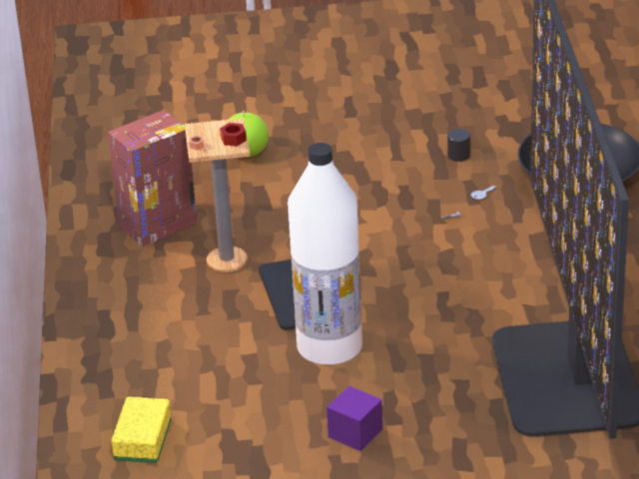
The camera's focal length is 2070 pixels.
- So how far away from us is the block seen at [354, 418] in this picture in feet? Roughly is fine.
- 8 feet
- So how far away from us is the nut seen at [233, 134] in this picture in feet? Roughly is fine.
- 9 feet
- So how far away from us is the box seen at [153, 178] in this picture in feet? Roughly is fine.
- 10 feet
- So how far away from us is point [5, 343] in this picture in feet? Roughly is fine.
- 10 feet
